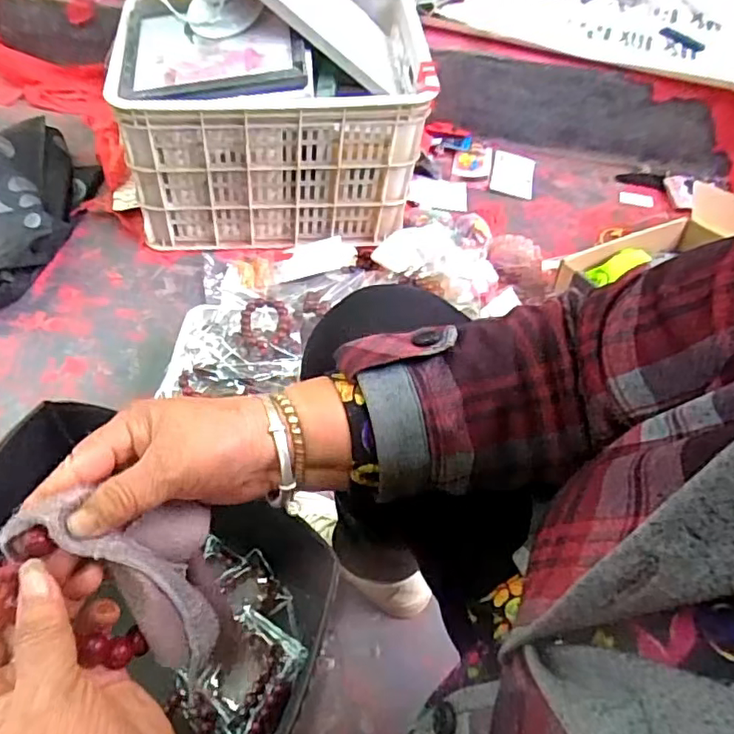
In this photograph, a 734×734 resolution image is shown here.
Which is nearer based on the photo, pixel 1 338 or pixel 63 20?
pixel 1 338

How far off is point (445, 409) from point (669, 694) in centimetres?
17.6

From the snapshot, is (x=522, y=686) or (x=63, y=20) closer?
(x=522, y=686)

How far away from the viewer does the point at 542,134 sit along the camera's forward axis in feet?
4.31

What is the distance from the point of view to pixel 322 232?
3.622 ft

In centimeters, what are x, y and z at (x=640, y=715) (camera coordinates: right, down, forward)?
(8.0, 10.6, 19.4)

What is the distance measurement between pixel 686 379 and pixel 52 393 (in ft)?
2.88

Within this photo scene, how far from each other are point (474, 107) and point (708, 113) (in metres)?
0.44

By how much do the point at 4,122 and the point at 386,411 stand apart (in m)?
1.47

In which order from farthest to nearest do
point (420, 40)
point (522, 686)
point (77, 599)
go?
1. point (420, 40)
2. point (77, 599)
3. point (522, 686)

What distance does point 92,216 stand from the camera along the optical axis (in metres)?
1.11

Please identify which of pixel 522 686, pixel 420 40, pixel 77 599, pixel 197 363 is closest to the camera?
pixel 522 686

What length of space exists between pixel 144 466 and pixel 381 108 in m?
0.77

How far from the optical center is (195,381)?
2.571 feet

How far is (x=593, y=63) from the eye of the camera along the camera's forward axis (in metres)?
1.24

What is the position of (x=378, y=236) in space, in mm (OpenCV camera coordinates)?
(11, -245, 1128)

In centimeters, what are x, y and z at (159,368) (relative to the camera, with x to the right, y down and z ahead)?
(-34.4, 0.3, 92.6)

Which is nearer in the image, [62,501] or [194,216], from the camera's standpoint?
[62,501]

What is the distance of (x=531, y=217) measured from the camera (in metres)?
1.24

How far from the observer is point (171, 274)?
3.442ft

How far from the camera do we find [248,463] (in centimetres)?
29.7

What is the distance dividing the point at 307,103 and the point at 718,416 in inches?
30.66

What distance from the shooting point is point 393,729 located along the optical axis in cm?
70.2
